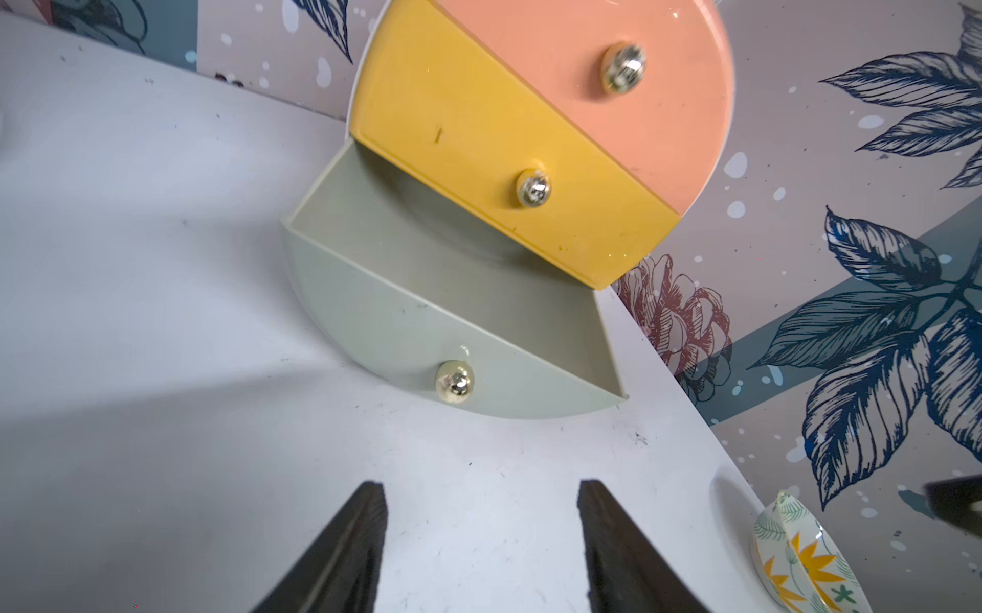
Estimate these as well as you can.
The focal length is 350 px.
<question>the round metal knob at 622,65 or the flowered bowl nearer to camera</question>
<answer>The round metal knob.</answer>
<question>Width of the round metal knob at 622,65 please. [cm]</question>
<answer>Roughly 2.2 cm.</answer>
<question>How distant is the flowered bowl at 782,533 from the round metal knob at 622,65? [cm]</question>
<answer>Roughly 42.1 cm.</answer>
